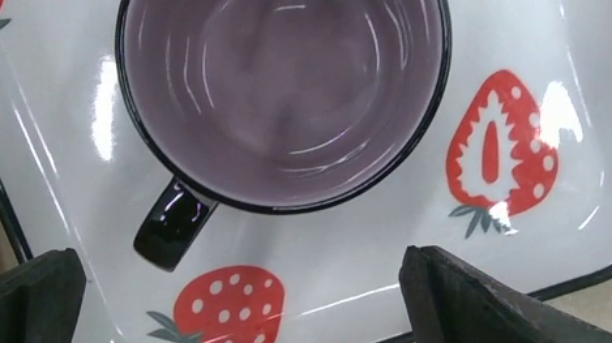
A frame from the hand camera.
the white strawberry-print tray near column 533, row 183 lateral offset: 11.6 cm right
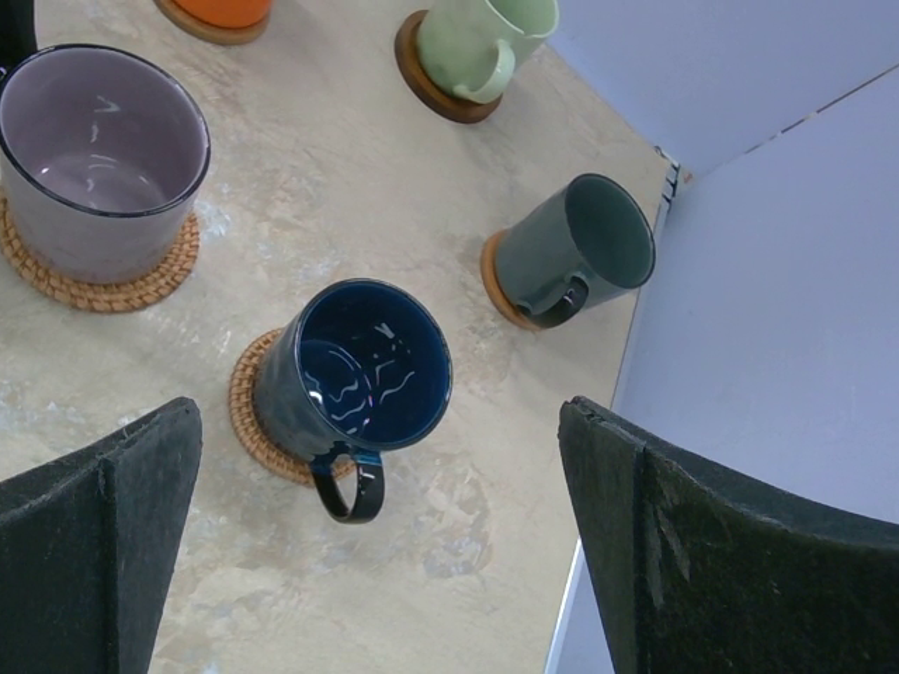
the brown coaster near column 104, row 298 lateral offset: 15.2 cm left
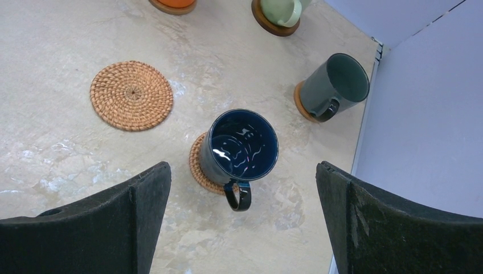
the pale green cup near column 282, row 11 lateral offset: 7.0 cm right
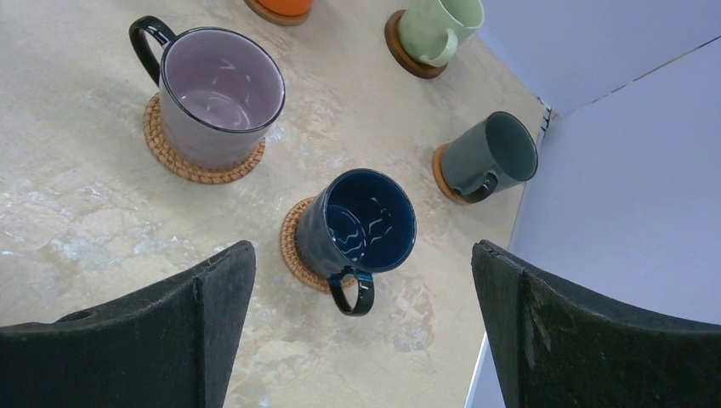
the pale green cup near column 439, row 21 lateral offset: 9.1 cm right
